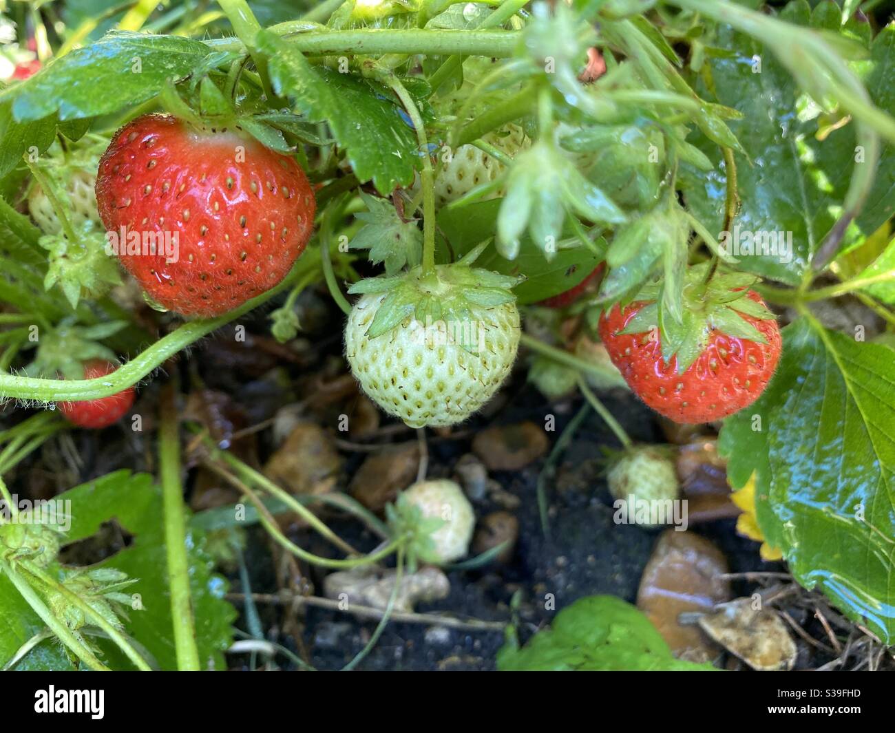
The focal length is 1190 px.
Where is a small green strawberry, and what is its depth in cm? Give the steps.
Position in the image: (432, 341)
Edges: (352, 368), (518, 312)
Size in the image = √((518 − 352)² + (368 − 312)²) = 175 px
Actual size ≈ 2.7 cm
Depth = focal length × actual size ÷ size in the image = 1190 × 2.7 ÷ 175 = 18.4 cm
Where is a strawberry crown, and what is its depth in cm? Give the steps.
Position in the image: (438, 296)
Edges: (350, 292), (522, 279)
Size in the image = √((522 − 350)² + (292 − 279)²) = 172 px
Actual size ≈ 2.6 cm
Depth = focal length × actual size ÷ size in the image = 1190 × 2.6 ÷ 172 = 18.0 cm
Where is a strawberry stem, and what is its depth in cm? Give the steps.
Position in the image: (385, 40)
Edges: (208, 40), (518, 43)
Size in the image = √((518 − 208)² + (43 − 40)²) = 310 px
Actual size ≈ 4.3 cm
Depth = focal length × actual size ÷ size in the image = 1190 × 4.3 ÷ 310 = 16.5 cm
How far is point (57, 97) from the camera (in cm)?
16.1
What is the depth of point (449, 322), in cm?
17.9
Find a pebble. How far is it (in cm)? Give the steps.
Position in the image: (683, 590)
Edges: (682, 532), (683, 658)
Size in the image = √((683 − 682)² + (658 − 532)²) = 126 px
Actual size ≈ 2.6 cm
Depth = focal length × actual size ÷ size in the image = 1190 × 2.6 ÷ 126 = 24.6 cm
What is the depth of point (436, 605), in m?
0.249
